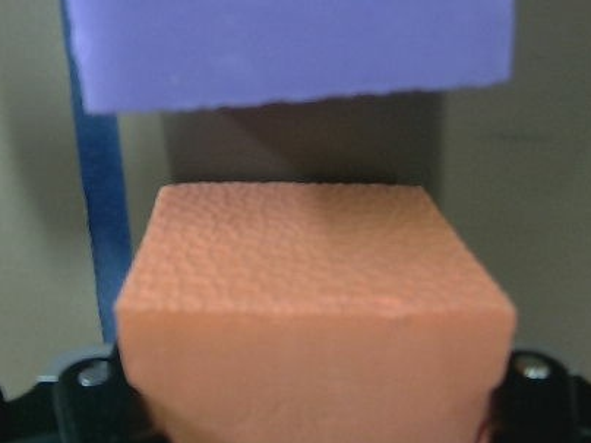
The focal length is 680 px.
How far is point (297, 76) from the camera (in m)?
0.09
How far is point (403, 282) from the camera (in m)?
0.10
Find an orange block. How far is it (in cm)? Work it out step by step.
Position in the image: (316, 334)
Edges: (119, 337), (511, 337)
Size in pixels = 511 - 119 = 392 px
Physical size ≈ 5.6 cm
Depth = focal length * physical size / size in pixels = 680 * 5.6 / 392 = 9.7 cm
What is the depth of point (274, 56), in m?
0.09
